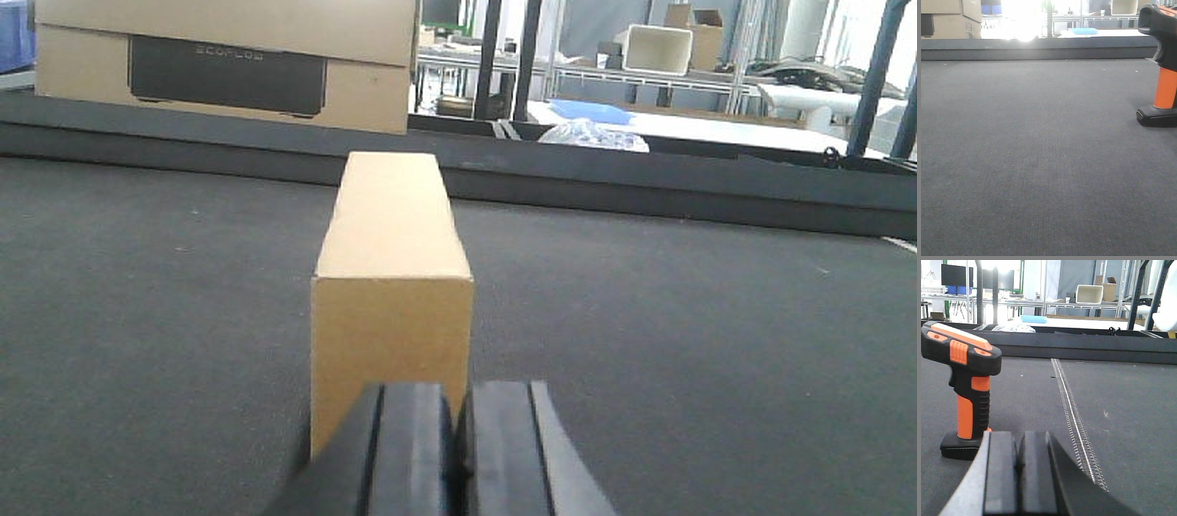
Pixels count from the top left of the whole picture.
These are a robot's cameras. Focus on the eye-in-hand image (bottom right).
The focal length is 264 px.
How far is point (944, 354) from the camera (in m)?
0.315
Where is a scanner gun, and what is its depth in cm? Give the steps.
Pixel: (969, 392)
Opposite edges: (961, 330), (961, 459)
Apparent size = 459 − 330 = 129 px
Physical size ≈ 17.7 cm
Distance = focal length × physical size ÷ apparent size = 264 × 17.7 ÷ 129 = 36.2 cm
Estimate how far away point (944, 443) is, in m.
0.373
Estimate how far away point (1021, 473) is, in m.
0.091
